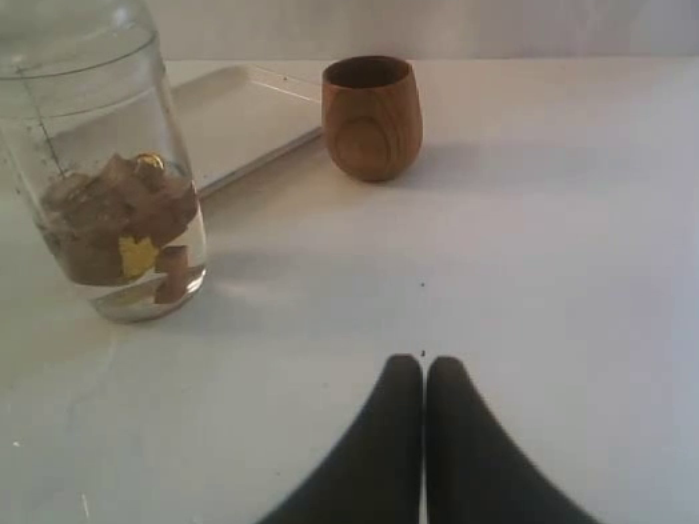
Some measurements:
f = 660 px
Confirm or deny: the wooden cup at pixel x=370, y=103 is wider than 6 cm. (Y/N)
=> Y
